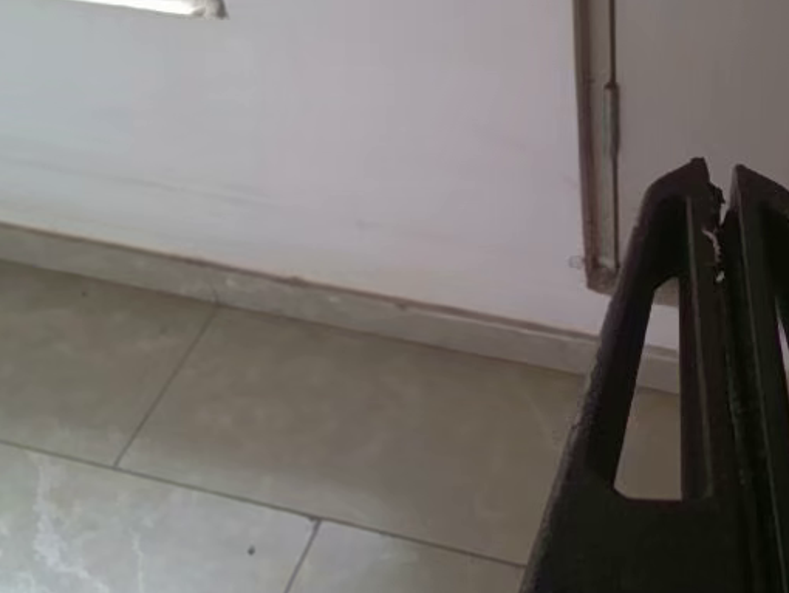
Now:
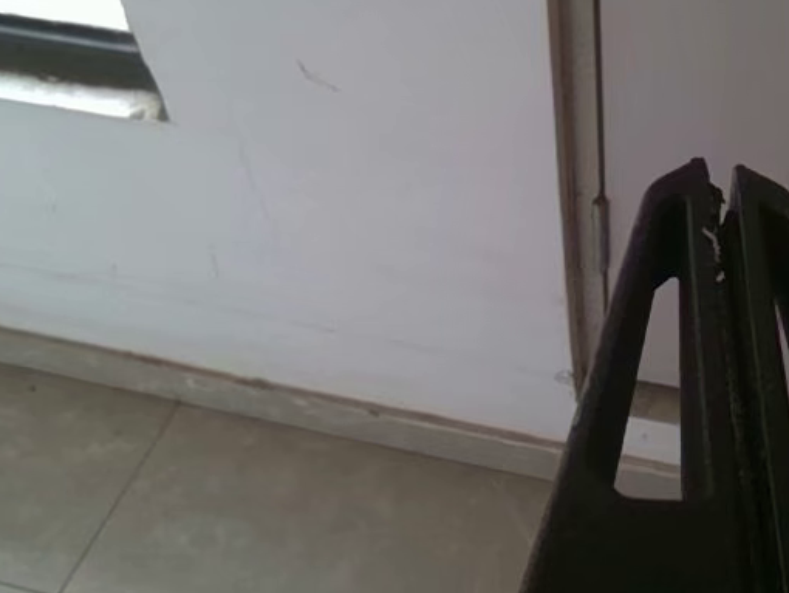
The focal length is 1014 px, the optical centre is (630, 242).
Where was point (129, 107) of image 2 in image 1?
[190, 6]
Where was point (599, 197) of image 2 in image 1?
[610, 83]
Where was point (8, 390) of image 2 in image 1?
[62, 294]
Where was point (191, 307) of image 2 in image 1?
[236, 206]
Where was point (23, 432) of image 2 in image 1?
[77, 329]
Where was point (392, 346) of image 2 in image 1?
[419, 238]
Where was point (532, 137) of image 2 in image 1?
[552, 23]
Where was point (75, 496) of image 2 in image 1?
[126, 383]
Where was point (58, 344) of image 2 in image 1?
[109, 249]
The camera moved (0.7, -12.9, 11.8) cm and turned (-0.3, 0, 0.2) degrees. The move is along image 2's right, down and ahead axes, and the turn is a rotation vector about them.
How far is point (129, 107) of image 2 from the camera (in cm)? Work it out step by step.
Same point in image 1: (190, 6)
Lens distortion: small
Without the rotation = (190, 6) rotated by (0.3, 0, -0.2) degrees = (189, 2)
Shift in y = 2 - 107 = -105 px
Pixels from centre = 2 - 242 = -240 px
Depth = (focal length · move down - pixels from centre · move ahead) / shift = (1014 · (-12.9) - (-240) · 11.8) / (-105) = (-13080.6 - (-2832)) / (-105) = -10248.6 / (-105) = 97.6 cm
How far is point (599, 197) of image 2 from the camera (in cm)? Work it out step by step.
Same point in image 1: (610, 83)
Lens distortion: small
Without the rotation = (610, 83) rotated by (0.3, 0, -0.2) degrees = (609, 78)
Shift in y = 78 - 197 = -119 px
Pixels from centre = 78 - 242 = -164 px
Depth = (focal length · move down - pixels from centre · move ahead) / shift = (1014 · (-12.9) - (-164) · 11.8) / (-119) = (-13080.6 - (-1935.2)) / (-119) = -11145.4 / (-119) = 93.7 cm
